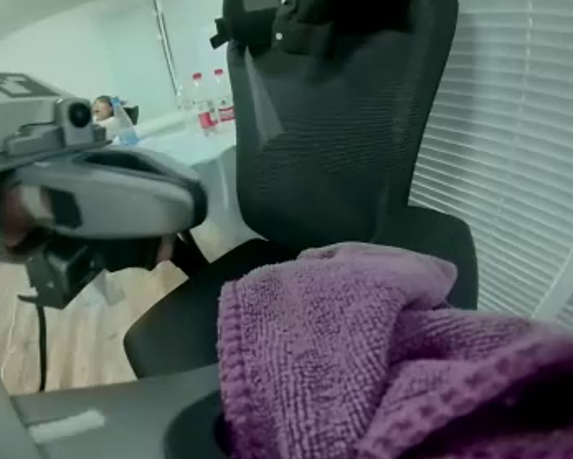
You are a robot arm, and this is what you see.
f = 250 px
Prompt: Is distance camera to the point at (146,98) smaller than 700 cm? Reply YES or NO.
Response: YES

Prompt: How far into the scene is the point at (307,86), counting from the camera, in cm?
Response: 44.7 cm

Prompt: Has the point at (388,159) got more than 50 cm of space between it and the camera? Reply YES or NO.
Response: NO

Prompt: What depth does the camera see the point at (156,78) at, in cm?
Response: 317.3 cm

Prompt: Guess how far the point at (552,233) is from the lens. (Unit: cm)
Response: 27.7 cm

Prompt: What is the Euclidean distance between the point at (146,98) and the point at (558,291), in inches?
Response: 173.2 in

